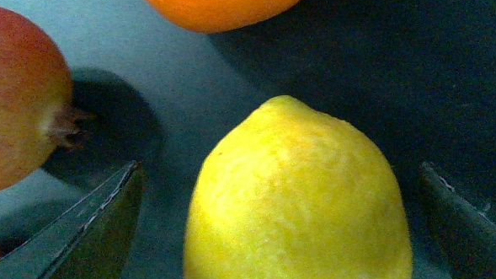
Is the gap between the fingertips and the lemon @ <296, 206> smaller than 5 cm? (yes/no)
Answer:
Yes.
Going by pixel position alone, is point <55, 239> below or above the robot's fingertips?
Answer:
Point <55, 239> appears below the robot's fingertips in the image.
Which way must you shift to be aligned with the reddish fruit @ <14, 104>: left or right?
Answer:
The lateral correction needed for the reddish fruit @ <14, 104> is to the left.
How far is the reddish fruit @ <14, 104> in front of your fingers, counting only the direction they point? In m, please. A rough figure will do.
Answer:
The reddish fruit @ <14, 104> lies ahead of the gripper tips, along the gripper axis, by 0.01 m.
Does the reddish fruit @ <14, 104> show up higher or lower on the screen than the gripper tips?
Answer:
In the camera image, the reddish fruit @ <14, 104> appears higher than the gripper tips.
